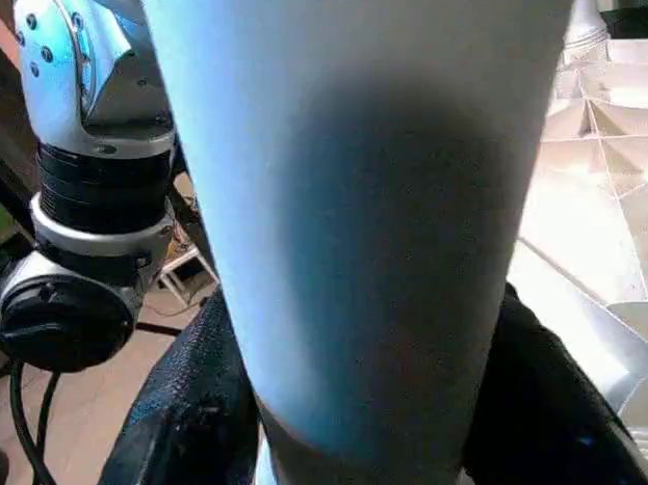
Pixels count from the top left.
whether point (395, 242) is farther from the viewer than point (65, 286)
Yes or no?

no

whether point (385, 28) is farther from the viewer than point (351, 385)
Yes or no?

no

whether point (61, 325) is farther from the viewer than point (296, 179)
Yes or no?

yes

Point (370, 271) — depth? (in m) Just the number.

0.048

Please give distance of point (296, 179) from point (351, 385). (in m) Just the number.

0.032

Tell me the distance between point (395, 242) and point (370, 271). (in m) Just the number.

0.005

